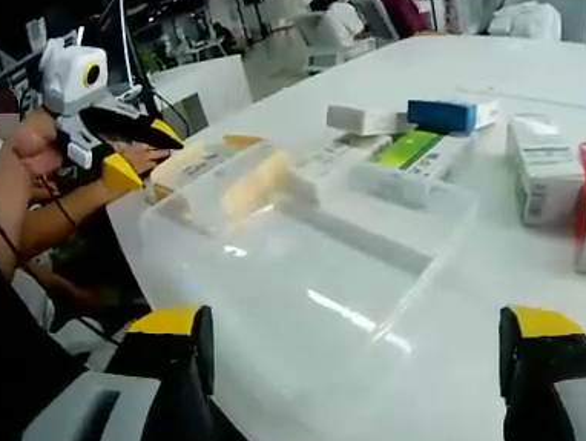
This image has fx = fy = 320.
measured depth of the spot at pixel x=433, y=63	67.7 centimetres
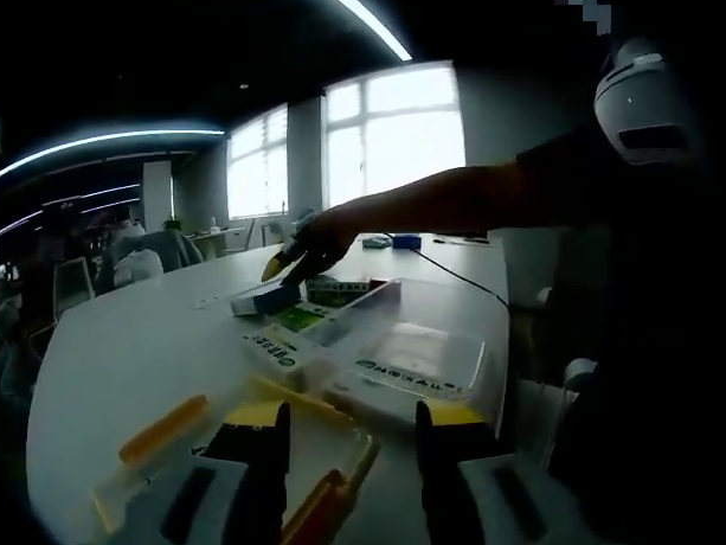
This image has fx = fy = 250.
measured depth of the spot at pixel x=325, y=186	299.9 centimetres
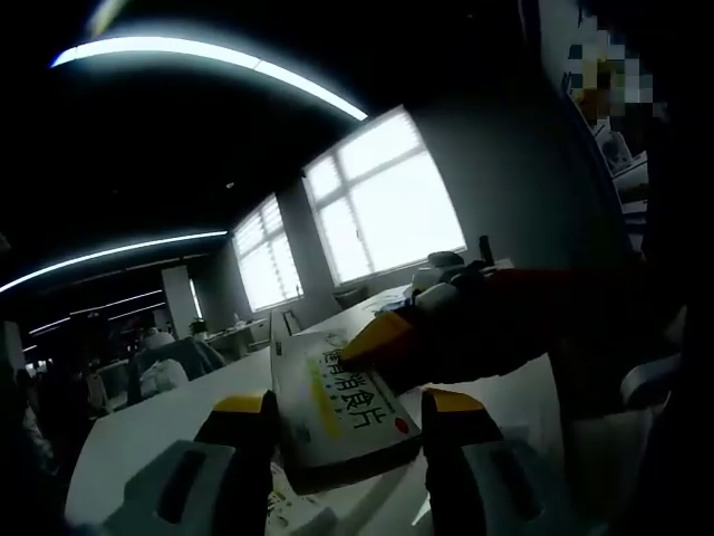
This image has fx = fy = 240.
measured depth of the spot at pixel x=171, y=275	462.9 centimetres
